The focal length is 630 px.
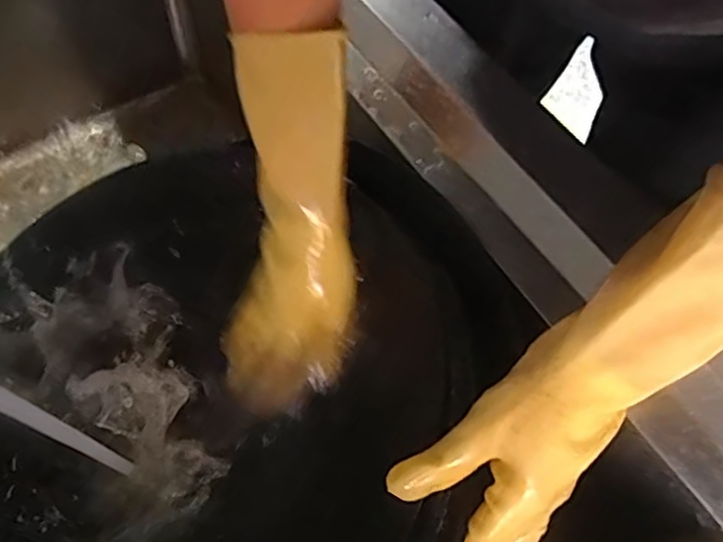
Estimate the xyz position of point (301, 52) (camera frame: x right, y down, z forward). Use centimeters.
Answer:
(-4.1, -13.8, 43.0)

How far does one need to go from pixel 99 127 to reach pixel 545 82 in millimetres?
571

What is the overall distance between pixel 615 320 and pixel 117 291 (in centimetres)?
46.5

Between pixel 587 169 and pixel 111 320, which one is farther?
pixel 111 320

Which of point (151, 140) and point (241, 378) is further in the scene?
point (151, 140)

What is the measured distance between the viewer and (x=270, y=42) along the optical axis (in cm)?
42.6

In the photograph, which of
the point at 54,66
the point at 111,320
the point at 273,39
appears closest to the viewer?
the point at 273,39

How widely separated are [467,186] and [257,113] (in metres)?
0.16

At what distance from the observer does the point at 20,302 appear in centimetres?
60.1

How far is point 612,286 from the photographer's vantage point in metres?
0.38

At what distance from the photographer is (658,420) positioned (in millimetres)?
401

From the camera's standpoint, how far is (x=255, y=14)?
0.43 metres

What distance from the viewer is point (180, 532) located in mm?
509

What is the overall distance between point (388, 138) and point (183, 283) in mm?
251

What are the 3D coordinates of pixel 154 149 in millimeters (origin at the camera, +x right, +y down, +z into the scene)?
(-292, -166, 892)

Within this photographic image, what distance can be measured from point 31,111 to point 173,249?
1.188 feet

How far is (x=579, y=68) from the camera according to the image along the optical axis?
738mm

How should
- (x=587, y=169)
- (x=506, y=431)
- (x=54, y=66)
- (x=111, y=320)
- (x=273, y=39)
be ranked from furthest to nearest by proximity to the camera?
(x=54, y=66) > (x=111, y=320) > (x=587, y=169) > (x=273, y=39) > (x=506, y=431)

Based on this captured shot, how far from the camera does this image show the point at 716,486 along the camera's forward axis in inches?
15.00

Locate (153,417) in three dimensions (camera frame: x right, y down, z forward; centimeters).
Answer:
(-19.6, 13.7, 56.1)

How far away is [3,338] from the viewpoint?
58.8cm

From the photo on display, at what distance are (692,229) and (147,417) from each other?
452mm

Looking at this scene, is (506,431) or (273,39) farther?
(273,39)
